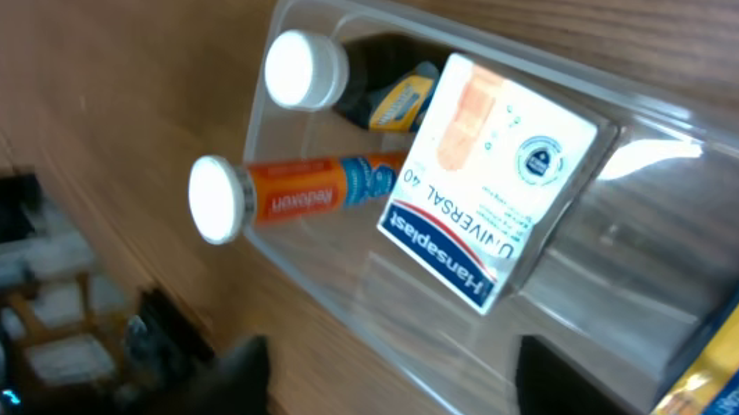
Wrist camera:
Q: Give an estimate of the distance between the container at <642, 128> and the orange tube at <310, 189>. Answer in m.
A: about 0.157 meters
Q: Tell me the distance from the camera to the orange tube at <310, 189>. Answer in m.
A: about 0.208 meters
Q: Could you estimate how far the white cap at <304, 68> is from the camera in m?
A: about 0.173 meters
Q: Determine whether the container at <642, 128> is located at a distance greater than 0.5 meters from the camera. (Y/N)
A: N
